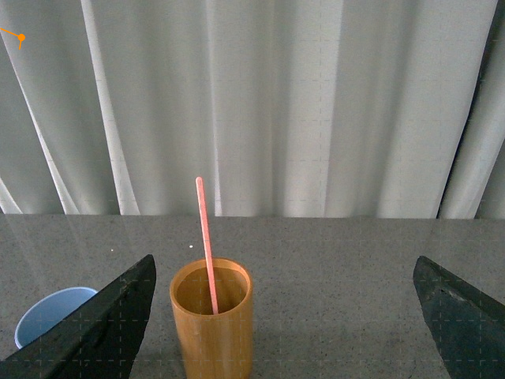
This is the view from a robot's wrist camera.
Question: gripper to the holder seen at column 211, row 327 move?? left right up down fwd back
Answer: Left by 4.5 cm; down by 17.6 cm; forward by 10.7 cm.

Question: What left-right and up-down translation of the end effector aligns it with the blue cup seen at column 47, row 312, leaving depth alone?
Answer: Left by 22.6 cm; down by 20.4 cm.

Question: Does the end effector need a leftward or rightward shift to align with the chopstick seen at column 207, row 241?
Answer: Left.

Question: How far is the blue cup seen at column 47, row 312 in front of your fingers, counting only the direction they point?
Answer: ~14.5 cm.

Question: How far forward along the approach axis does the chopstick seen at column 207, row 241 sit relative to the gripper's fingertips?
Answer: ~18.6 cm.

